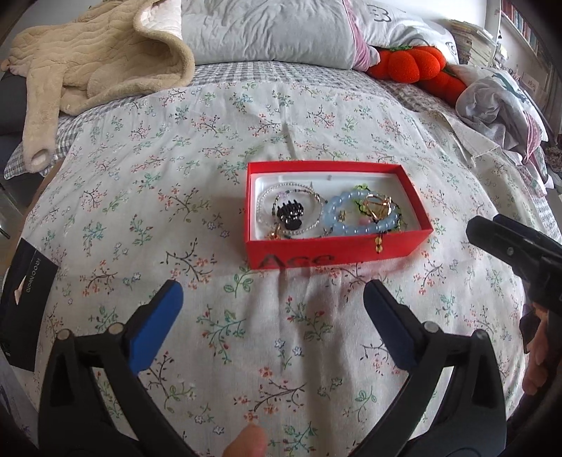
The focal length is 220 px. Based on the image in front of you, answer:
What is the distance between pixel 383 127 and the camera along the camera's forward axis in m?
0.38

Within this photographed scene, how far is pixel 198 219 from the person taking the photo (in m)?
0.23

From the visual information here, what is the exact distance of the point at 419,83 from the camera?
54.5cm

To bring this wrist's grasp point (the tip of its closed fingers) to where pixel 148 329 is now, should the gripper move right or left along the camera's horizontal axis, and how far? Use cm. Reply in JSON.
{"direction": "left", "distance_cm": 4.8}

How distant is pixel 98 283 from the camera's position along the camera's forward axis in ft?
0.58

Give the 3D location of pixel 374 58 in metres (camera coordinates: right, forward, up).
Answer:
(0.355, 0.526, 0.567)

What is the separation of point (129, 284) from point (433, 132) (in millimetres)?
646

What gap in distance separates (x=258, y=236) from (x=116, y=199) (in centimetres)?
21.8

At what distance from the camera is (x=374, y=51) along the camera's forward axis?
0.51 meters

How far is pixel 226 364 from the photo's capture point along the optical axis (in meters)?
0.15

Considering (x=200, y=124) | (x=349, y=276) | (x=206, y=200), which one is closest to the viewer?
(x=349, y=276)

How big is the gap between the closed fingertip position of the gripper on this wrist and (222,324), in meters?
0.08

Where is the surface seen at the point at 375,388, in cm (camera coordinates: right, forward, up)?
(9.0, 13.1, -14.5)

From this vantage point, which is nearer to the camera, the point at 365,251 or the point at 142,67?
the point at 365,251

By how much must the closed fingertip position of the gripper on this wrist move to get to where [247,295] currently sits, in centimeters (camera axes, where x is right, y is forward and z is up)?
(-2.2, 6.1, -3.3)

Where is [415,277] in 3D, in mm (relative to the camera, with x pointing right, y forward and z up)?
(155, 192, -60)

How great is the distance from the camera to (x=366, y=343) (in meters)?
0.16

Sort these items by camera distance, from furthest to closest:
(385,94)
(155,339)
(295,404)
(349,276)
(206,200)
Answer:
(385,94) → (206,200) → (349,276) → (295,404) → (155,339)

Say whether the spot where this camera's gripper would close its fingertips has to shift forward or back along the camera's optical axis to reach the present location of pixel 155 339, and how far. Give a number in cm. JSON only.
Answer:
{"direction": "back", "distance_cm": 6.0}

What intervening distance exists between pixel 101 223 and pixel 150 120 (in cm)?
26.0

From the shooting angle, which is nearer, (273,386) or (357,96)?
(273,386)

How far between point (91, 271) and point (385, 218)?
32.6 centimetres

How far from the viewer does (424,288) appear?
188 mm

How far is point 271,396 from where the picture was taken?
13.7 centimetres

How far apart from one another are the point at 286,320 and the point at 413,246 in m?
0.15

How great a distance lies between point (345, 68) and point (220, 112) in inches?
19.40

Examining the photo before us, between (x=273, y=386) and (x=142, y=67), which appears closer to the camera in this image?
(x=273, y=386)
